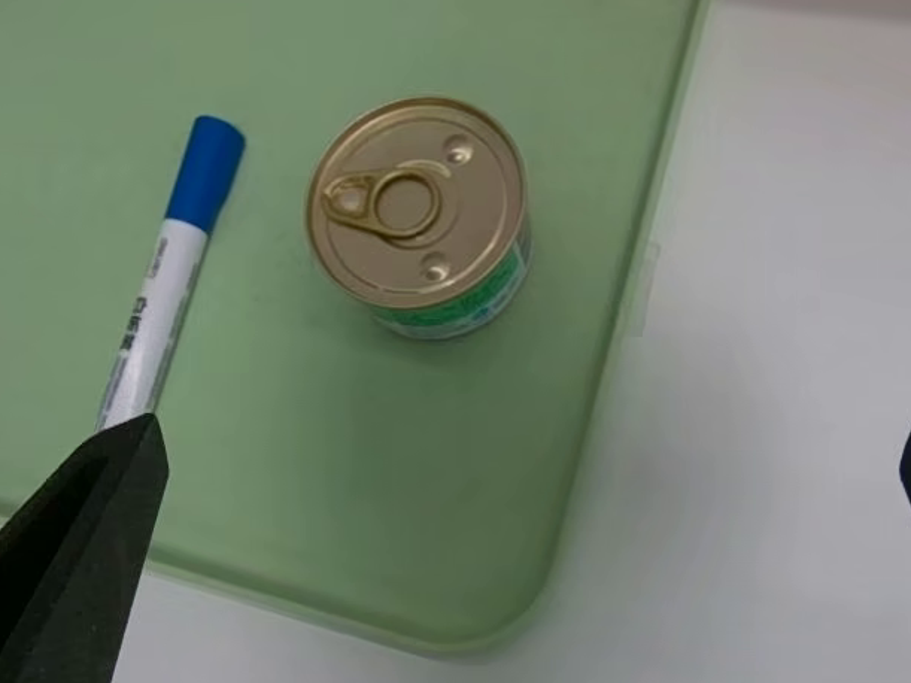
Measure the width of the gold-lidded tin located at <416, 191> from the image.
roughly 7.0cm
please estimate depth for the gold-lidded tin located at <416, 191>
That's 28.5cm.
